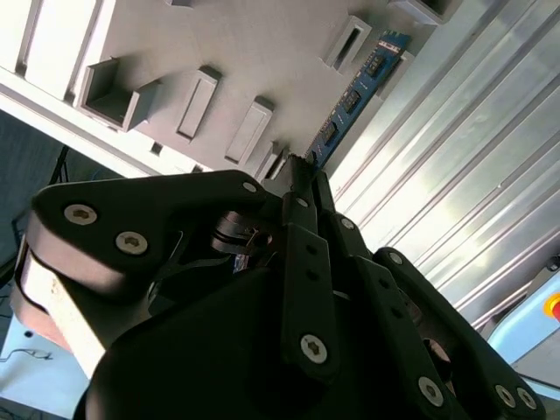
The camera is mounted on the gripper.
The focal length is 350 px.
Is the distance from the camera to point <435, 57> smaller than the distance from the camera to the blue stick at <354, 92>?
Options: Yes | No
No

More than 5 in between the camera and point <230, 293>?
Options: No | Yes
No

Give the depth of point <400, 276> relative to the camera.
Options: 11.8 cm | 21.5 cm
11.8 cm

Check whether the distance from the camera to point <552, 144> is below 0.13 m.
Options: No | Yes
No

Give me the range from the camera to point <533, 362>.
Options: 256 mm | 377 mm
377 mm

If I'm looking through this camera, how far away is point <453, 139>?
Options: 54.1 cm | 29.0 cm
29.0 cm

